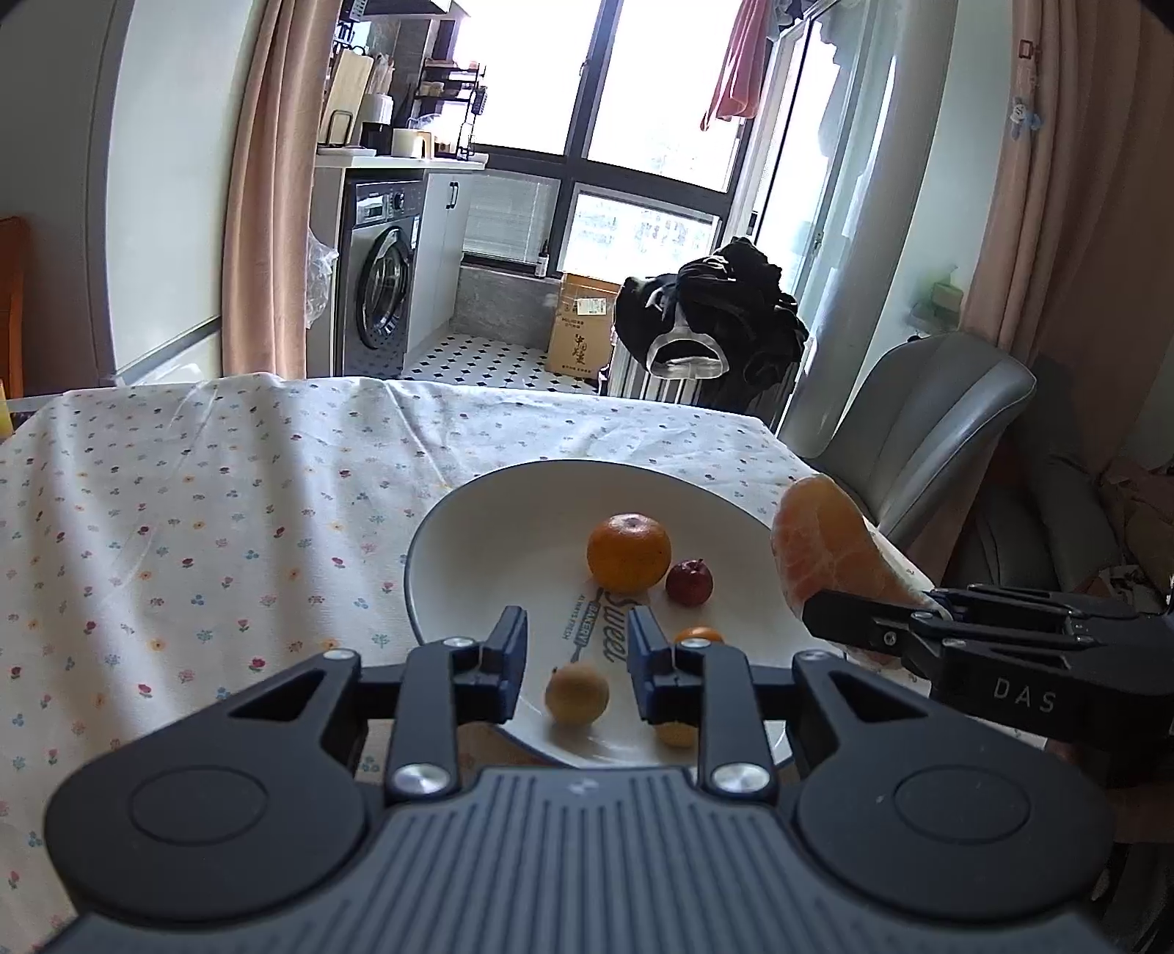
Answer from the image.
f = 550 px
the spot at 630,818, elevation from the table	139 millimetres
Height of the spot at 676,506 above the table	29 millimetres
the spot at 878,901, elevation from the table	149 millimetres
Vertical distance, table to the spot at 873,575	93 millimetres
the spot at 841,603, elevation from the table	83 millimetres
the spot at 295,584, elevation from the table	0 millimetres
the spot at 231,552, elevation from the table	0 millimetres
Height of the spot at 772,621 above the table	16 millimetres
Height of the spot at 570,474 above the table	35 millimetres
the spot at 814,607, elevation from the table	75 millimetres
